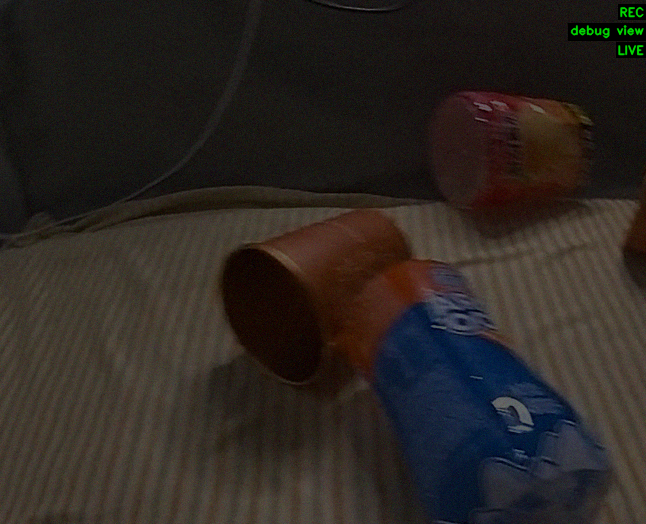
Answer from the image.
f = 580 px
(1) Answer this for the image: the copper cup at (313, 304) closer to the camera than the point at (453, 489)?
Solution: No.
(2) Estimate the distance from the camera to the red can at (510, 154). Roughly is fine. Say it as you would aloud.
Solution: Fourteen inches.
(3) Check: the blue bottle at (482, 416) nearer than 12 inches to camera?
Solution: Yes.
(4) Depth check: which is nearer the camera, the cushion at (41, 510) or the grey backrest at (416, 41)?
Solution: The cushion.
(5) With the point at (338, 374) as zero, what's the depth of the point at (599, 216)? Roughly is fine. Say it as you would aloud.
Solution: Four inches.
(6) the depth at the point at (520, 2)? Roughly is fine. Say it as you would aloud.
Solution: Fifteen inches.
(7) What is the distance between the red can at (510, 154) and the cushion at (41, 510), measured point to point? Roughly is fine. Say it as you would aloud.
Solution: Thirteen inches.
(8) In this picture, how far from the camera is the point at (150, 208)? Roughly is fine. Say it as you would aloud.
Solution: Eighteen inches.
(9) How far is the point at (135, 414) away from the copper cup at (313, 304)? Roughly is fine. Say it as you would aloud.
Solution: Four inches.
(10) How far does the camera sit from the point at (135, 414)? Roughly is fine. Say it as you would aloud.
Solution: Eleven inches.
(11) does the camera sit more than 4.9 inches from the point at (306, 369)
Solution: Yes.
